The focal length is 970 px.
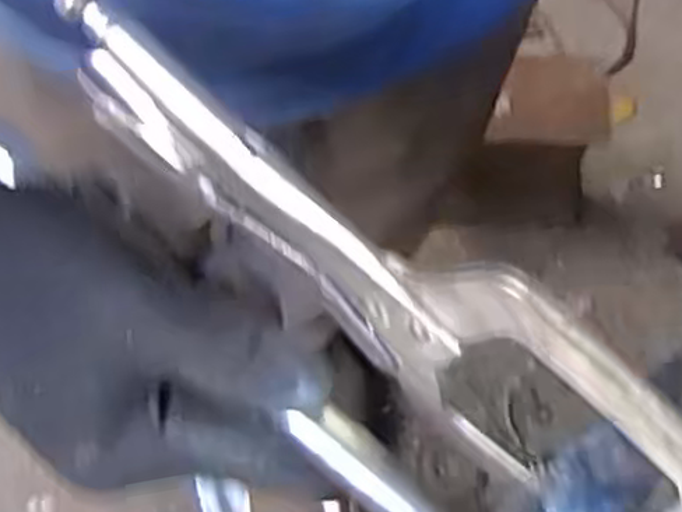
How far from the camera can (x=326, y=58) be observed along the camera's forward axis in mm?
482

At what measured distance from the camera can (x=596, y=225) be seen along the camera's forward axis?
1.473m

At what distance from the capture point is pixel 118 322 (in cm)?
28.5

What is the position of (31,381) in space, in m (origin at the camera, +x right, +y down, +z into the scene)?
(-0.092, 0.037, 0.285)

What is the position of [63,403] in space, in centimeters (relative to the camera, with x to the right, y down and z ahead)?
(-8.3, 4.4, 28.6)

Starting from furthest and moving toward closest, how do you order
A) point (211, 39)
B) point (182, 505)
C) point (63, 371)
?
point (182, 505), point (211, 39), point (63, 371)

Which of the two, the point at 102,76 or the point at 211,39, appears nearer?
the point at 102,76

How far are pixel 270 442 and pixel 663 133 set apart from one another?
1340 mm

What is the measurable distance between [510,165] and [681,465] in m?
1.311

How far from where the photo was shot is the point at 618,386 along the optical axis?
23.4 cm

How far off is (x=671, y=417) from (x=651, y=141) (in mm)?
1360

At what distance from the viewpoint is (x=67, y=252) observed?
0.948ft

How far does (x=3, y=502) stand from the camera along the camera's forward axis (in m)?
1.265

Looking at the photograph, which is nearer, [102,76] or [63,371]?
[63,371]

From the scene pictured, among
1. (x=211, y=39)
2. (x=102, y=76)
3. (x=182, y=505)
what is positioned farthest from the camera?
(x=182, y=505)

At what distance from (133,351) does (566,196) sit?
1283 mm

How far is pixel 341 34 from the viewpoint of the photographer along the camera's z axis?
45.9 cm

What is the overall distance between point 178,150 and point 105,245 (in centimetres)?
6.5

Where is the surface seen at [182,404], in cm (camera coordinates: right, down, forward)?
(-5.0, 4.7, 30.5)

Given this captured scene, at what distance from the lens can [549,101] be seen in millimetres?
1289

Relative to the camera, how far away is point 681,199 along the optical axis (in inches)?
58.38

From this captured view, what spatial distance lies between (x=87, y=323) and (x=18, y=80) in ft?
1.096
